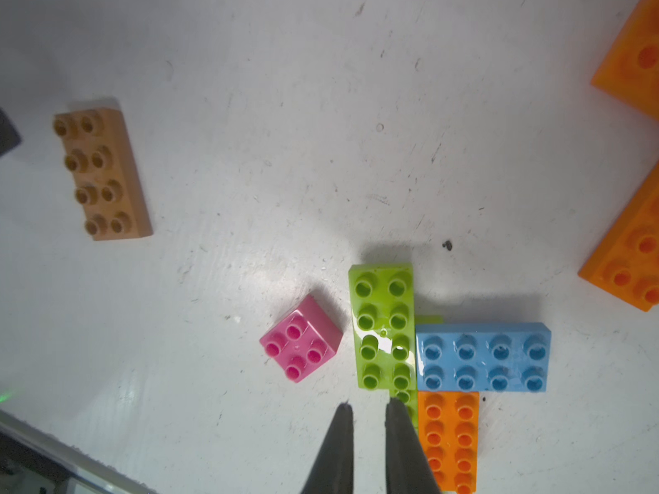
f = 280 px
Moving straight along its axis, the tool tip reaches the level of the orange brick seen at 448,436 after 0.037 meters.
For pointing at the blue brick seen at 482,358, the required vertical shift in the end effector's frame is down.
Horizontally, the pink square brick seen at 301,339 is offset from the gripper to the left.
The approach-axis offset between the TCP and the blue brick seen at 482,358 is 0.042 meters.
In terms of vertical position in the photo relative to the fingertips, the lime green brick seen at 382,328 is further up.
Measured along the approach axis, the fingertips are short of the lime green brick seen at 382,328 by 0.050 meters.
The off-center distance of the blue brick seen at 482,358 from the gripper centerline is 0.066 meters right.
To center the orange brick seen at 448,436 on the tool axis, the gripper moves 0.057 meters right and 0.071 meters down.
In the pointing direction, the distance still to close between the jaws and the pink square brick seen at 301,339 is 0.052 meters.
